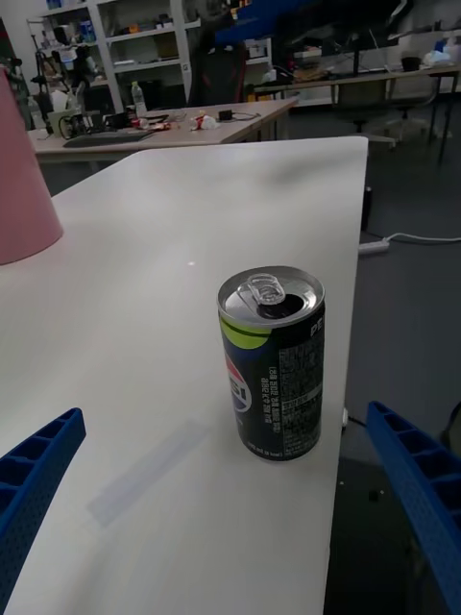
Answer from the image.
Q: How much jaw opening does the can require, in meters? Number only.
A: 0.050
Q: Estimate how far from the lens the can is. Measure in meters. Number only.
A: 0.179
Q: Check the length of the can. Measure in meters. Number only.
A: 0.112
